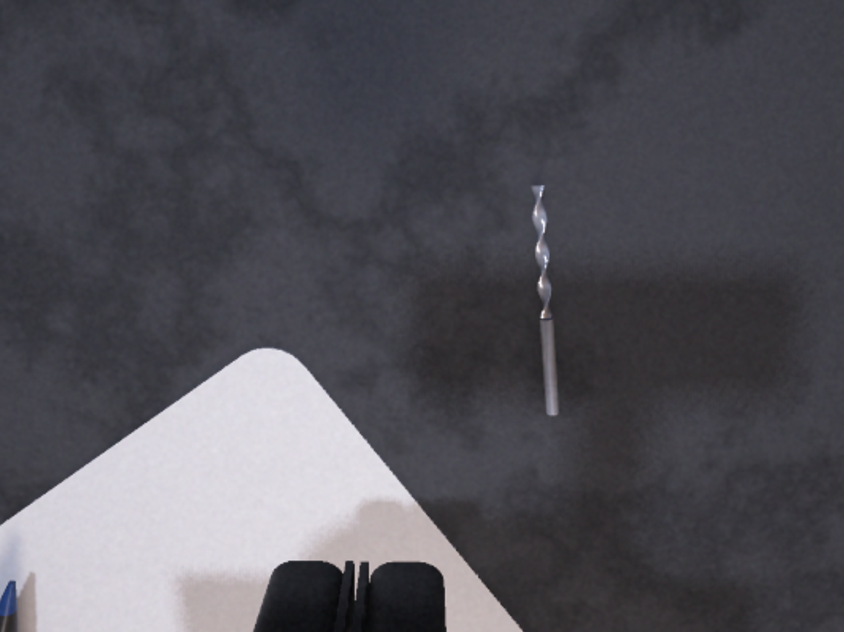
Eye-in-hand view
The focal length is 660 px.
For the fingertips to be even with the drill bit at (547,312), the arm must advance 0.05 meters.
In the gripper frame, the vertical correction needed to align with the drill bit at (547,312) is 0.03 meters up.
The forward offset of the spot at pixel (811,626) from the gripper's fingertips along the gripper's axis is 0.05 meters.
Compared with the fingertips, the drill bit at (547,312) sits off to the side by 0.04 meters right.
In the wrist camera image, pointing straight at the spot at pixel (811,626) requires the gripper to move down.
The spot at pixel (664,26) appears at a camera distance of 0.14 meters.
From the hand's current position, the spot at pixel (664,26) is to the right.
